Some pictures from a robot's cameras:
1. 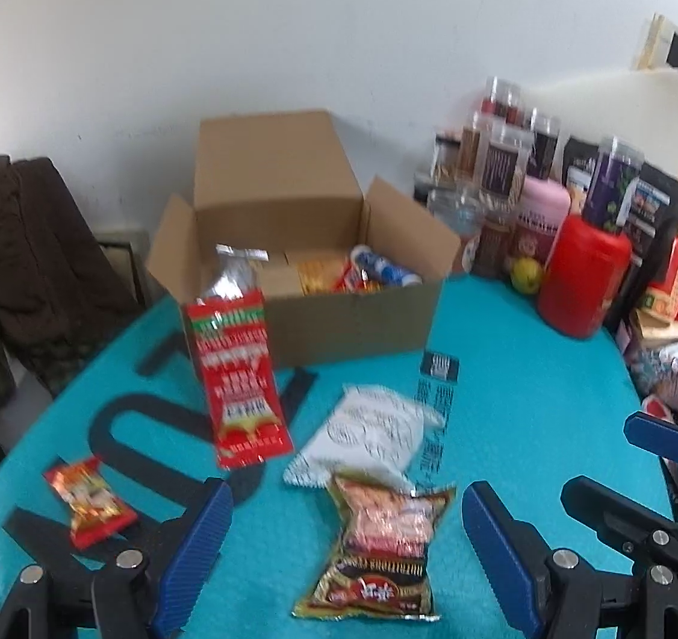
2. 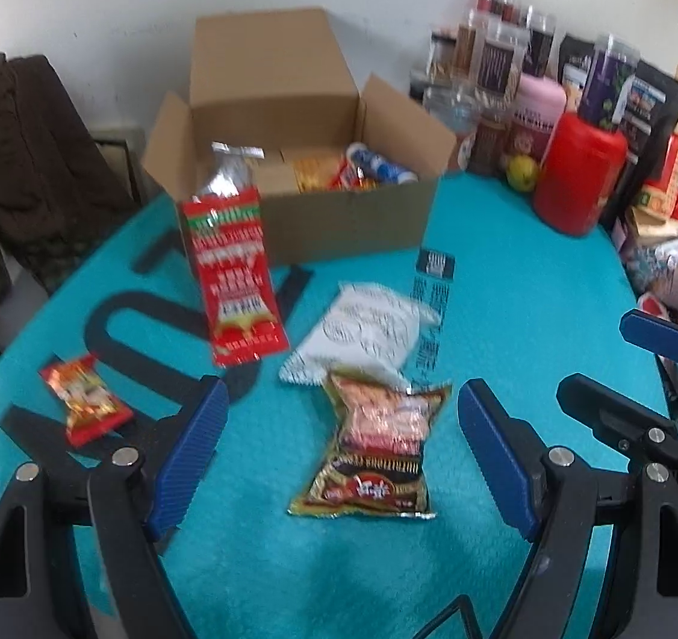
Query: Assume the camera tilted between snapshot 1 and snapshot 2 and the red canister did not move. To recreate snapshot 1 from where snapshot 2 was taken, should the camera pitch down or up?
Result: up
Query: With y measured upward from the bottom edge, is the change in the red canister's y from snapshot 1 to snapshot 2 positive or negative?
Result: positive
